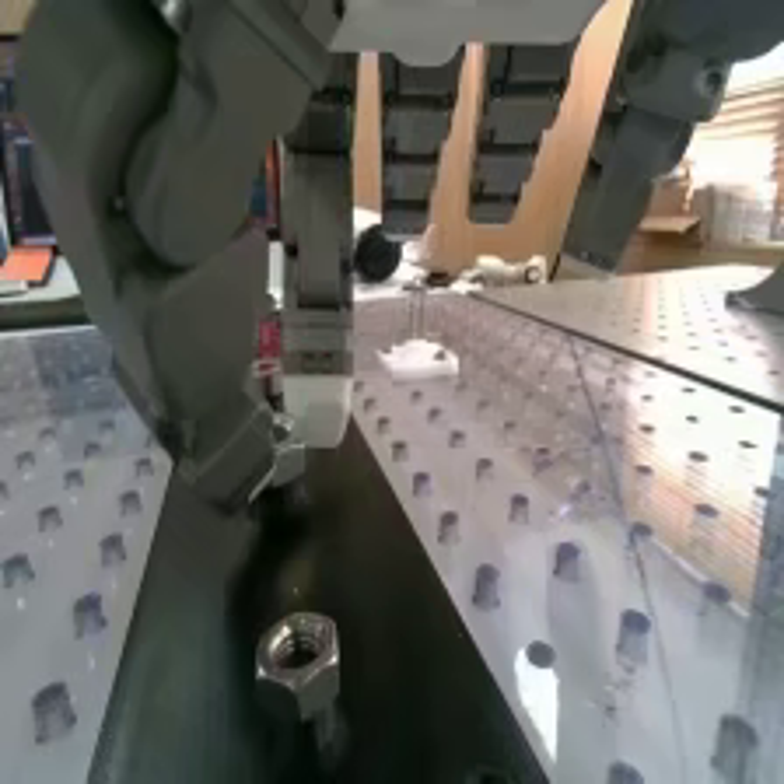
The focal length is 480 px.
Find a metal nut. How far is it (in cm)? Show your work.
Pixel: (299, 656)
Opposite edges: (257, 666), (337, 666)
Apparent span = 337 - 257 = 80 px
Physical span ≈ 1.2 cm
Distance = focal length · physical span / apparent span = 480 · 1.2 / 80 = 7.2 cm
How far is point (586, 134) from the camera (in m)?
2.973
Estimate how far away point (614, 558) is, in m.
0.129
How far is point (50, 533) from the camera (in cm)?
14.9
